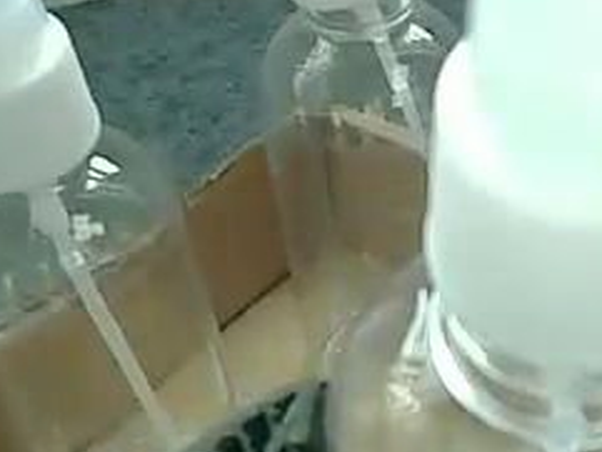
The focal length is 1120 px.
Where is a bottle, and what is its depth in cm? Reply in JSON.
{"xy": [353, 66], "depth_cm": 19.0}
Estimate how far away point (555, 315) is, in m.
0.077
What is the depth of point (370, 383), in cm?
10.3
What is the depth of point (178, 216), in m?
0.181
